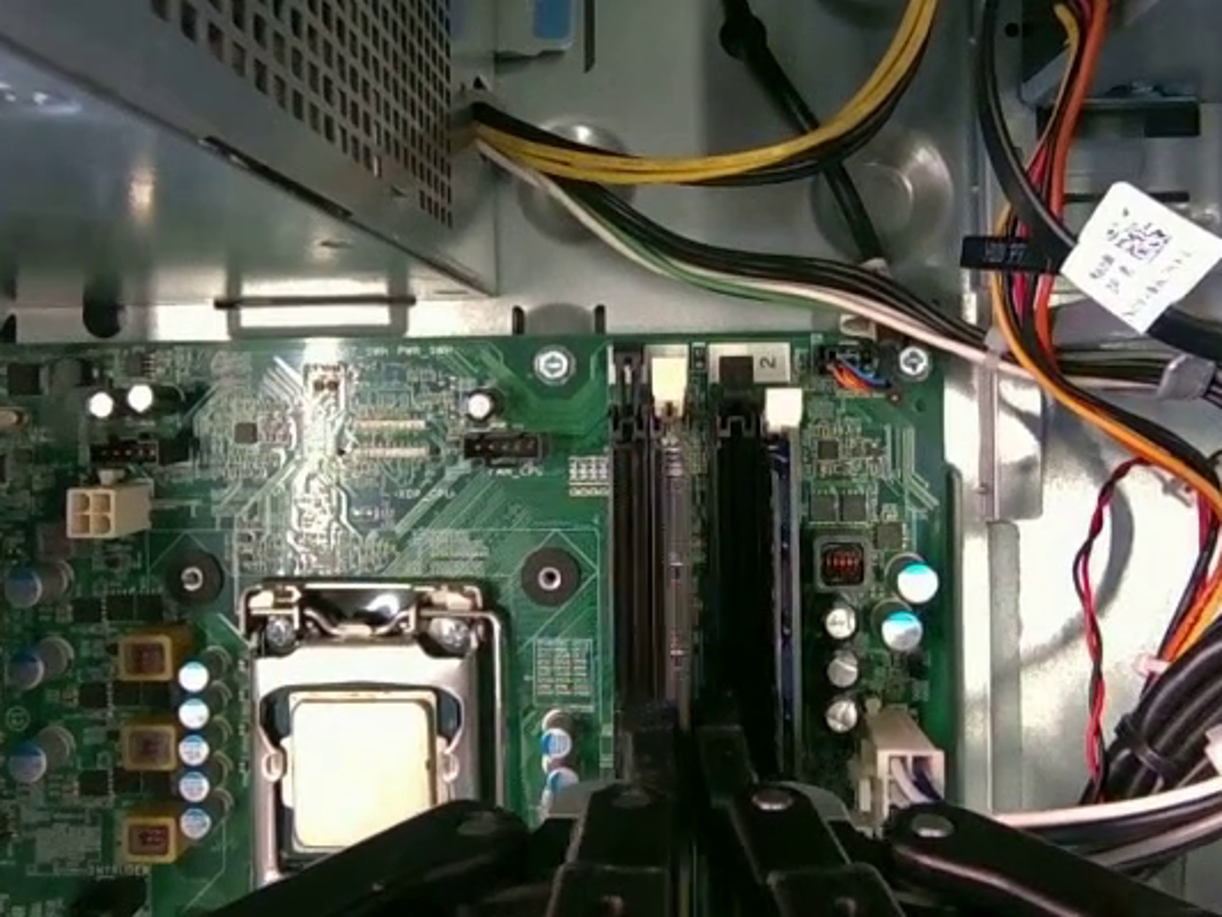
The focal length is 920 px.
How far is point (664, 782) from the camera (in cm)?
11.5
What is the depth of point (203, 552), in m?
0.188
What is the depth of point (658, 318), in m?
0.194
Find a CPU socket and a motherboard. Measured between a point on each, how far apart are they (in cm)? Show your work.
CPU socket: pixel (375, 676), depth ≈ 18.1 cm
Motherboard: pixel (249, 603), depth ≈ 18.4 cm
Offset in the image plane ≈ 3.0 cm
Depth offset = 18.4 - 18.1 = 0.3 cm
Distance = √(offset in the image plane² + depth offset²) = √(3.0² + 0.3²) = 3.0 cm
